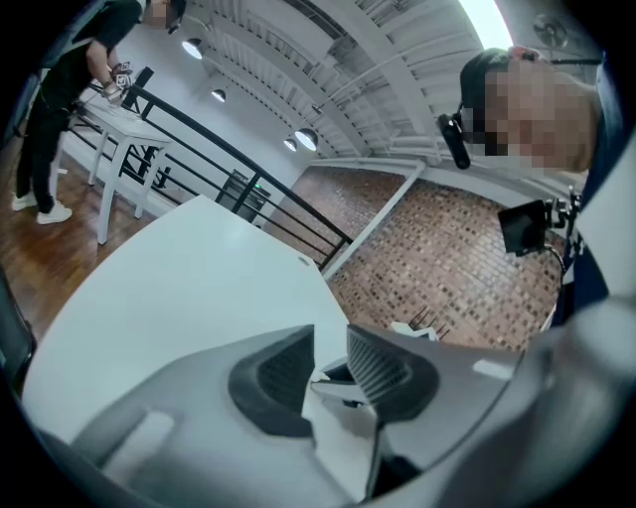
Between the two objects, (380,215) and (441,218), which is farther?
(380,215)

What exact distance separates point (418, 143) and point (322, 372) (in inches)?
100.58

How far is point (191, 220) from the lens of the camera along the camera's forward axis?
29.7 cm

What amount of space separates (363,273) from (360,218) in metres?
0.889

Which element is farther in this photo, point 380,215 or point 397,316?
point 380,215

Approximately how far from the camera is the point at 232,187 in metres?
4.397

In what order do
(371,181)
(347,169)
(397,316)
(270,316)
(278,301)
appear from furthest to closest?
(347,169)
(371,181)
(397,316)
(278,301)
(270,316)

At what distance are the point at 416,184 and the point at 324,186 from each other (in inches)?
88.48

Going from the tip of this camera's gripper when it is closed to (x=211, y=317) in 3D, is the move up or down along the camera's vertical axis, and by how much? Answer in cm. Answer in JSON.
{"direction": "down", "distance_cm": 4.3}

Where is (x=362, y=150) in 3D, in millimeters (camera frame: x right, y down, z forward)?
(824, -2080, 2678)

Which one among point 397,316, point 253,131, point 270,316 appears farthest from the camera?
point 253,131

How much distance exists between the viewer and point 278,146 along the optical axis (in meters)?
4.134

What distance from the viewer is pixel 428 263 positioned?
49.48 inches

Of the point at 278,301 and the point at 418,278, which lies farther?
the point at 418,278

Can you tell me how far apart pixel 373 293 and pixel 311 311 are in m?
1.318

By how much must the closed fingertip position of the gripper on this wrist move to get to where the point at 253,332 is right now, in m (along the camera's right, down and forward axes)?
(-0.119, 0.080, 0.104)

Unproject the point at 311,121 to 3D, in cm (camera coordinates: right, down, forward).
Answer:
(-26.6, -331.4, 310.0)

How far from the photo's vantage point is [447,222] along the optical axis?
49.36 inches

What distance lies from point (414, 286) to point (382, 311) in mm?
401

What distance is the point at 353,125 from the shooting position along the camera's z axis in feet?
7.772

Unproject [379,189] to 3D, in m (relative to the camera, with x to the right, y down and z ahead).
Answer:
(0.897, -0.985, 2.174)

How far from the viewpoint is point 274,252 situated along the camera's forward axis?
52.1 cm

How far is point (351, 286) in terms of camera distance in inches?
69.54

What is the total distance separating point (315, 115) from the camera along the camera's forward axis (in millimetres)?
2777

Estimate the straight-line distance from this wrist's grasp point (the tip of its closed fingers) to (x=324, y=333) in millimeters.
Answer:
273

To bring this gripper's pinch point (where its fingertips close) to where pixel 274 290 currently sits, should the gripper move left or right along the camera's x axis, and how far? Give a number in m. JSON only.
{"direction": "left", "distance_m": 0.123}

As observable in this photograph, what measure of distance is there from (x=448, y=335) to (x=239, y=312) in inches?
56.20
